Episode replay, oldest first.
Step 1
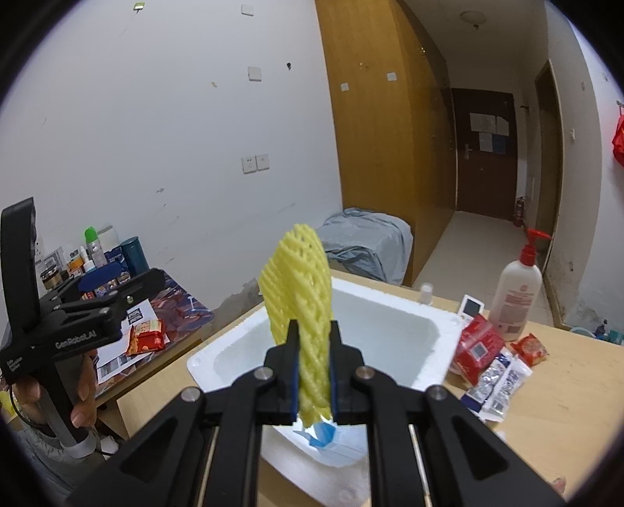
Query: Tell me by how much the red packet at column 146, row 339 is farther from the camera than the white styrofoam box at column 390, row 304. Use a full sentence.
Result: Compared with the white styrofoam box at column 390, row 304, the red packet at column 146, row 339 is farther from the lens by 18.9 cm.
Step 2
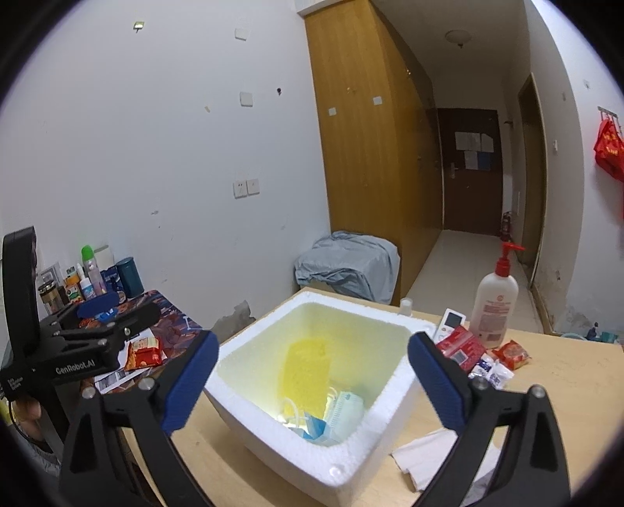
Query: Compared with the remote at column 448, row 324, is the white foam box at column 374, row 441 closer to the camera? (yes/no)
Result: Yes.
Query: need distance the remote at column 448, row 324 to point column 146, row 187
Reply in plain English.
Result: Straight-line distance, the remote at column 448, row 324 to point column 146, row 187: 113.4 cm.
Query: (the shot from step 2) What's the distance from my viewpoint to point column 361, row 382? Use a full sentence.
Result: The depth of point column 361, row 382 is 27.8 cm.
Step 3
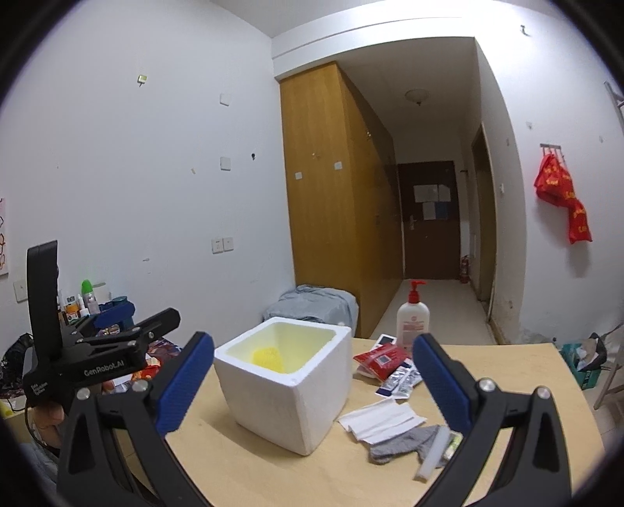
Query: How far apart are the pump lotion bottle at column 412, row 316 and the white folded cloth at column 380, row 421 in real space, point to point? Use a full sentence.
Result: The direct distance between the pump lotion bottle at column 412, row 316 and the white folded cloth at column 380, row 421 works out to 26.7 cm.
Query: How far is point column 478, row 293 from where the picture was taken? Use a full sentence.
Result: The depth of point column 478, row 293 is 263.3 cm.
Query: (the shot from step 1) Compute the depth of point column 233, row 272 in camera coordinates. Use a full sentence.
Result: The range from the camera to point column 233, row 272 is 120.4 cm.
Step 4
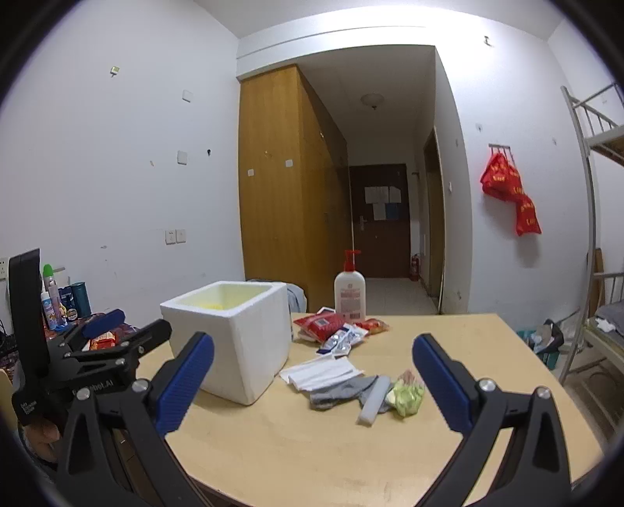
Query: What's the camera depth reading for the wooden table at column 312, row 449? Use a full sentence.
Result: The wooden table at column 312, row 449 lies at roughly 23.9 cm from the camera.
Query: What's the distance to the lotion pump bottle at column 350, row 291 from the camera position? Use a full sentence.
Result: The scene depth at the lotion pump bottle at column 350, row 291 is 60.6 cm.
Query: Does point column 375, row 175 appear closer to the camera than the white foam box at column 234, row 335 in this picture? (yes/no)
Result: No.
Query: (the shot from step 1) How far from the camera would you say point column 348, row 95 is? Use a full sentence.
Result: Point column 348, row 95 appears at a camera distance of 136.7 cm.
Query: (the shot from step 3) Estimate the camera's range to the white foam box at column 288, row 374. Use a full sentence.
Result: Looking through the camera, the white foam box at column 288, row 374 is about 28.3 cm away.
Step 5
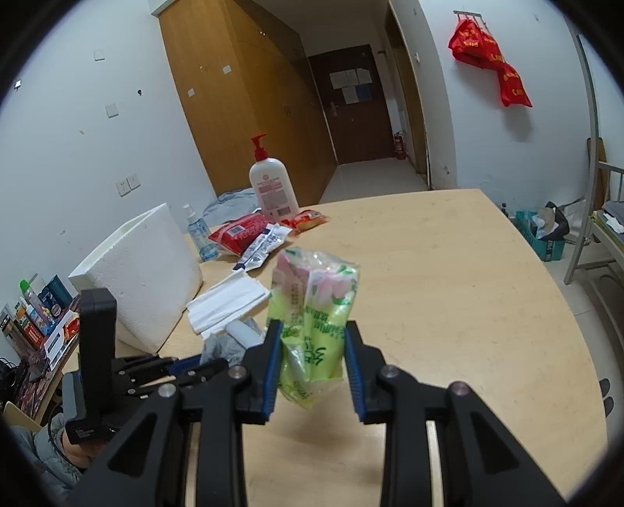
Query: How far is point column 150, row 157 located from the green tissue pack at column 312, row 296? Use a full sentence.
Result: The distance from point column 150, row 157 to the green tissue pack at column 312, row 296 is 170.6 cm.
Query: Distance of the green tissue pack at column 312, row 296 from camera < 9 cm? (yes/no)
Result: No.
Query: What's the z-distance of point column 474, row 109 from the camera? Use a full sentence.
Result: Relative to the camera, point column 474, row 109 sits at a depth of 96.2 cm.
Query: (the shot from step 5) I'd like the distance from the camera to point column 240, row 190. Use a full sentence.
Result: Point column 240, row 190 is at a depth of 181.2 cm.
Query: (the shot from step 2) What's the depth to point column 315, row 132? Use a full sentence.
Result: The camera is separated from point column 315, row 132 by 160.0 cm.
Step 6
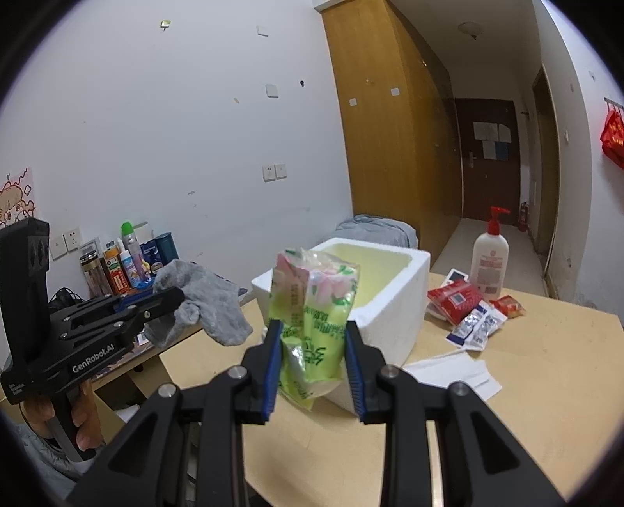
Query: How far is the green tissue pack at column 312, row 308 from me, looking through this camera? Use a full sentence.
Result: The green tissue pack at column 312, row 308 is at a depth of 11.0 cm.
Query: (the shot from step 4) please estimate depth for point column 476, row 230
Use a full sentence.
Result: Relative to the camera, point column 476, row 230 sits at a depth of 137.8 cm.
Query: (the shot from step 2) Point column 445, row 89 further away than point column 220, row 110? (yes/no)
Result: Yes.
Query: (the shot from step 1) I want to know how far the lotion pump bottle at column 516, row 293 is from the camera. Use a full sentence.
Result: The distance from the camera to the lotion pump bottle at column 516, row 293 is 26.7 cm.
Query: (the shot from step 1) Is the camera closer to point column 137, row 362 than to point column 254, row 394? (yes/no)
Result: No.
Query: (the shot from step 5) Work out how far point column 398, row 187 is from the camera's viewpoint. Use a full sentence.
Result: Point column 398, row 187 sits 249.9 cm from the camera.
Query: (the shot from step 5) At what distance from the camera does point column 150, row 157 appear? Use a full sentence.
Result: Along the camera's viewing axis, point column 150, row 157 is 120.3 cm out.
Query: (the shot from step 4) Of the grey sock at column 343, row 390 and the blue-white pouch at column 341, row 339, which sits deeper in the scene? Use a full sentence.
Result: When the grey sock at column 343, row 390 and the blue-white pouch at column 341, row 339 are compared by camera distance, the farther is the blue-white pouch.
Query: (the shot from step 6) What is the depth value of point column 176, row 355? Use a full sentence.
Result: The depth of point column 176, row 355 is 40.8 cm.
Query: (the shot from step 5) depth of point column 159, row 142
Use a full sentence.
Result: The camera is separated from point column 159, row 142 by 125.9 cm.
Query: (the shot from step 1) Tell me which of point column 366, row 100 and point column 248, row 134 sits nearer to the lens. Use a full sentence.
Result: Of point column 366, row 100 and point column 248, row 134, the one in front from the camera's view is point column 248, row 134.
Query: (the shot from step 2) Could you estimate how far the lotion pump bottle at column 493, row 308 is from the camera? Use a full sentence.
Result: The z-distance from the camera to the lotion pump bottle at column 493, row 308 is 31.3 cm.
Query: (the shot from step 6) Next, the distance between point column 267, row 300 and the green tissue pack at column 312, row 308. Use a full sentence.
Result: Measured point to point, point column 267, row 300 and the green tissue pack at column 312, row 308 are 18.6 cm apart.
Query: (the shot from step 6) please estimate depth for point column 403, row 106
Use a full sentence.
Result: The estimated depth of point column 403, row 106 from the camera is 131.1 cm.
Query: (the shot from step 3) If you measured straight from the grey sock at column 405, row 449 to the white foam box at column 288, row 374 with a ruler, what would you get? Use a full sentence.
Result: As the crow flies, the grey sock at column 405, row 449 to the white foam box at column 288, row 374 is 22.3 cm.
